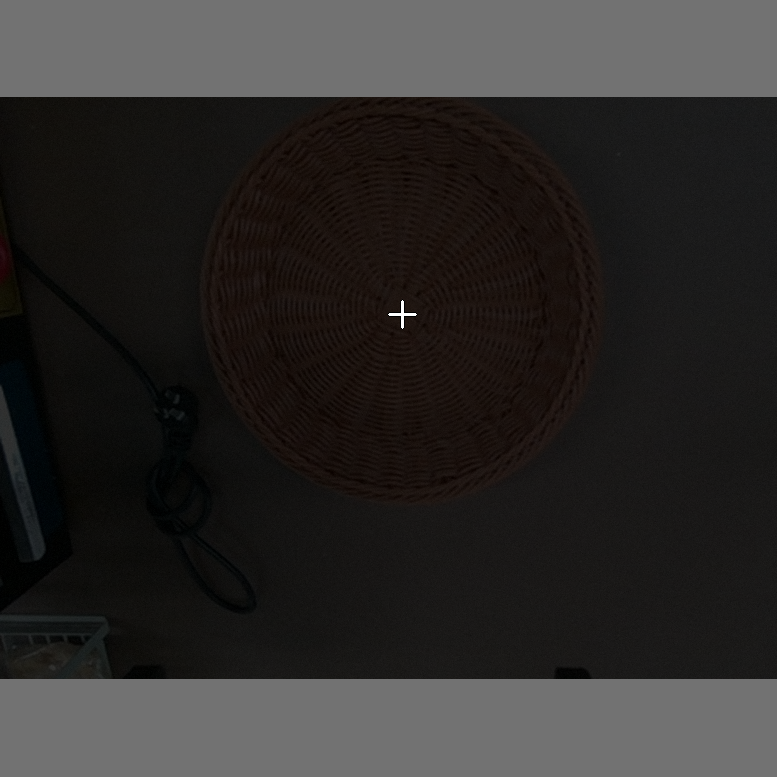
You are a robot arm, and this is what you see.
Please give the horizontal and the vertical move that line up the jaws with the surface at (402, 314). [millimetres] The move is 5 mm right and 112 mm up.
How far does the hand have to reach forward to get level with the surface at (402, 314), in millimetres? Approximately 371 mm.
